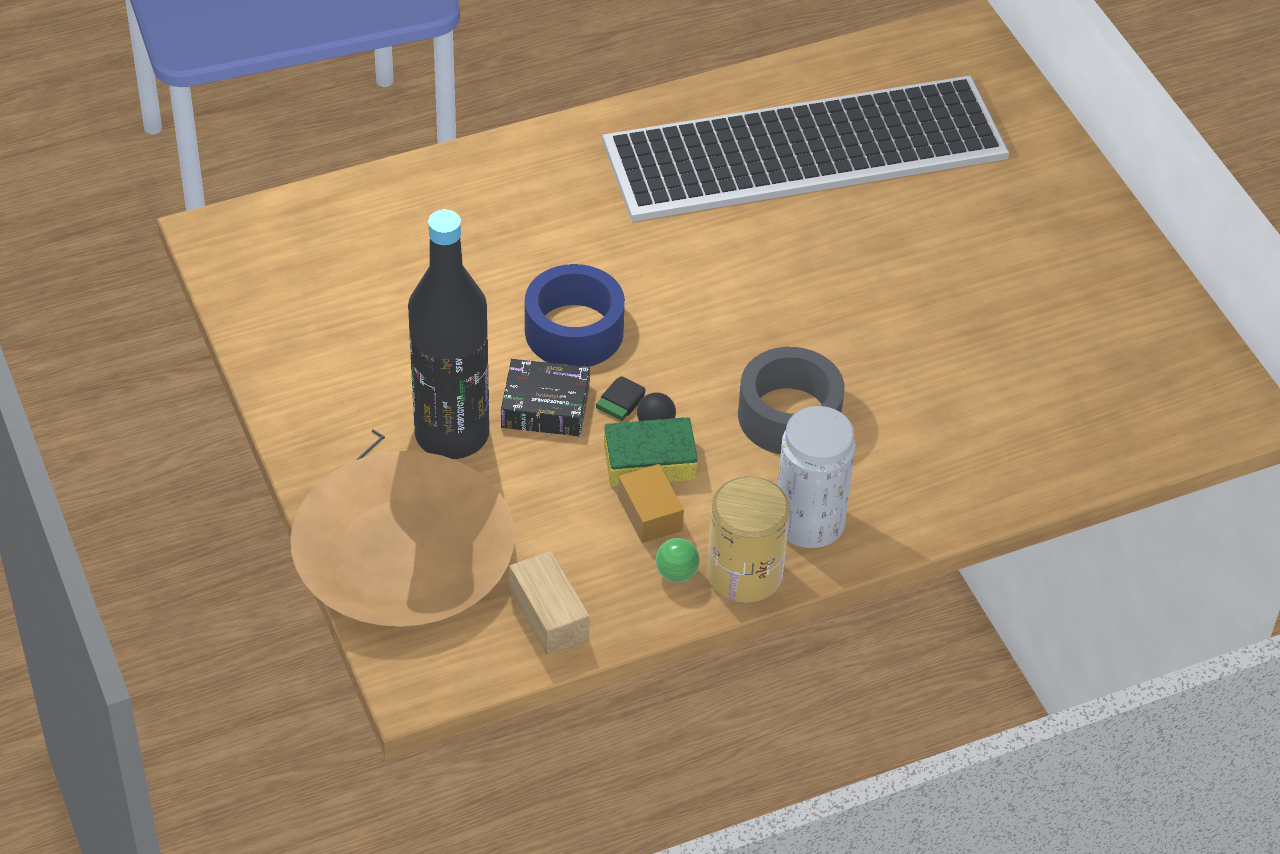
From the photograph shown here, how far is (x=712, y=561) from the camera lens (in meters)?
2.668

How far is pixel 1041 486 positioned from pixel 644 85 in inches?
73.34

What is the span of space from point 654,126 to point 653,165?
0.064m

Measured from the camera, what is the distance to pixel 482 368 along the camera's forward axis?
8.924 ft

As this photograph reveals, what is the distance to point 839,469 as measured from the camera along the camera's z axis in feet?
8.671

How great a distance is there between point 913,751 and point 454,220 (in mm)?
1360

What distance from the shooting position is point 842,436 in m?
2.640

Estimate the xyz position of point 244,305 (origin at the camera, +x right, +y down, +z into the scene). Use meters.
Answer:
(-0.416, -0.128, 2.924)

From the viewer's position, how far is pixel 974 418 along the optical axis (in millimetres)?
2850

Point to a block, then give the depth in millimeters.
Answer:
(650, 503), 2721 millimeters

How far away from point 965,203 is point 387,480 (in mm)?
739

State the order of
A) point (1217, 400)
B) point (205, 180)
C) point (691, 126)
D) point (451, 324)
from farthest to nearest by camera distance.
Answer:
point (205, 180) → point (691, 126) → point (1217, 400) → point (451, 324)

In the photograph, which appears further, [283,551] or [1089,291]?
[283,551]

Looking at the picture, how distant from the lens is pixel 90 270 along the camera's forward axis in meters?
4.204

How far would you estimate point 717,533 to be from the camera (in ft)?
8.624

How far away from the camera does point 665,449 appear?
9.079ft

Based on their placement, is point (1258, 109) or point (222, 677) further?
point (1258, 109)

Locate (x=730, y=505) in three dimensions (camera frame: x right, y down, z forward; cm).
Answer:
(8.5, 7.4, 262.4)
